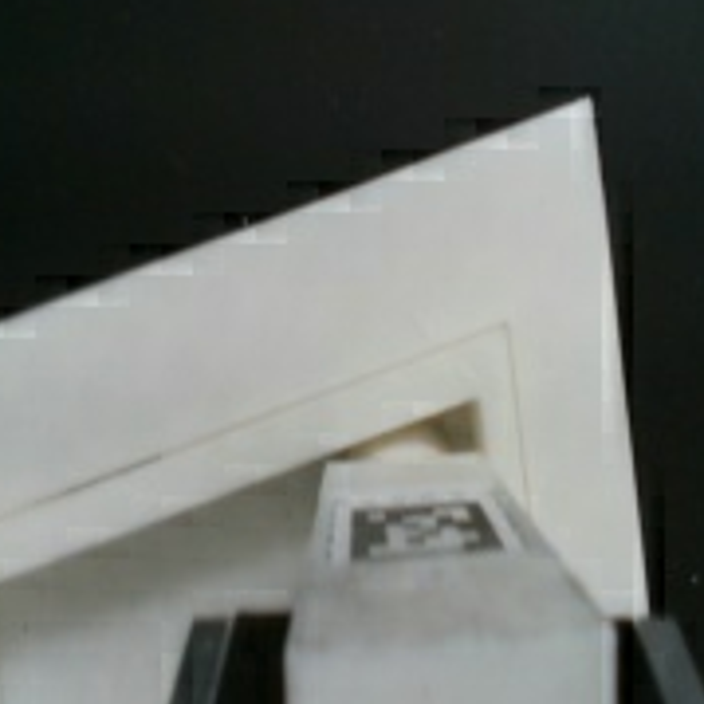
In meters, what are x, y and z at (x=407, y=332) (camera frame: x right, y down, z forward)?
(0.011, -0.002, 0.119)

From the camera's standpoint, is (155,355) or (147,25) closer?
(155,355)

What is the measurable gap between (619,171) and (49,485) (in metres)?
0.129

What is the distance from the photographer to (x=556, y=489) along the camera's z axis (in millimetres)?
119

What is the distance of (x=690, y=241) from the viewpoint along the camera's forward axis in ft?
0.472

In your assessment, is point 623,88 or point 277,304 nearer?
point 277,304

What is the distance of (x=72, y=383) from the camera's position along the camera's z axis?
0.402 ft

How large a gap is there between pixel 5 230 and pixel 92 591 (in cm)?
5.2

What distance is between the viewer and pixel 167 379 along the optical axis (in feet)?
0.398

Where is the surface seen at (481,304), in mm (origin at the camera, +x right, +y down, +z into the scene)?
(25, -5, 118)

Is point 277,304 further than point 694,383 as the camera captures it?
No

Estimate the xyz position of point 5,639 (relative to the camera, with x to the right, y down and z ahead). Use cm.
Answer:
(-8.2, 3.8, 15.4)

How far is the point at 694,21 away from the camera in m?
0.141

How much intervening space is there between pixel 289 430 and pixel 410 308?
0.089ft

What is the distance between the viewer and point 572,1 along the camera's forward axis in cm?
14.2

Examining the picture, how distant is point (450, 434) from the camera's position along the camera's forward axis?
12.7 centimetres

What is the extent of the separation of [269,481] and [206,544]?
1.7 centimetres

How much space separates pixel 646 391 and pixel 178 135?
0.117 m

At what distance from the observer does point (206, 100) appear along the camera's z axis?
14.8 cm

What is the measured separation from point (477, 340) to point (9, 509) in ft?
0.302

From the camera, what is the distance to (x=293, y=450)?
0.397 ft
